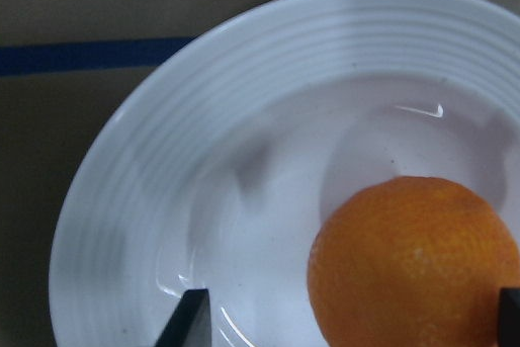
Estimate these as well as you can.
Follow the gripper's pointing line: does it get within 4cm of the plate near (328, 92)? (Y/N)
N
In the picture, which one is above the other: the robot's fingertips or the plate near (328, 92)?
the plate near (328, 92)
